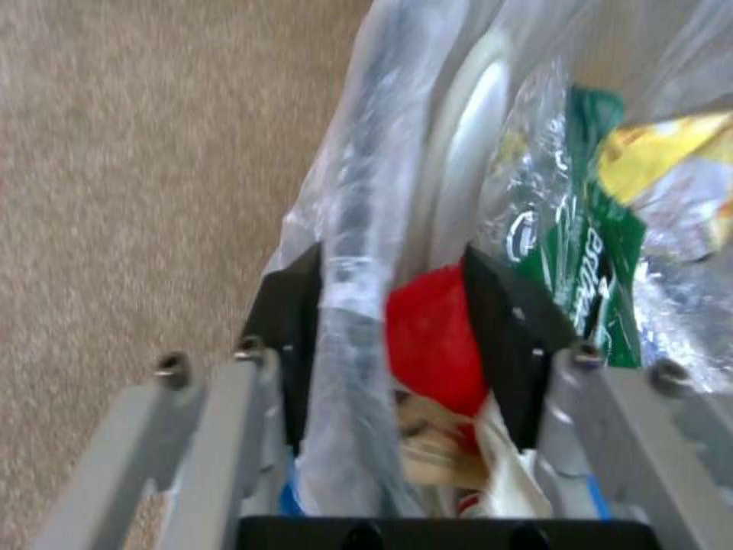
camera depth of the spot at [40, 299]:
298 millimeters.
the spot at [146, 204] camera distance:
333 millimeters.
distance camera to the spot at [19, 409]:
278 millimeters.
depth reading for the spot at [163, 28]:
379 millimeters.
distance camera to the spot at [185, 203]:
341 millimeters.
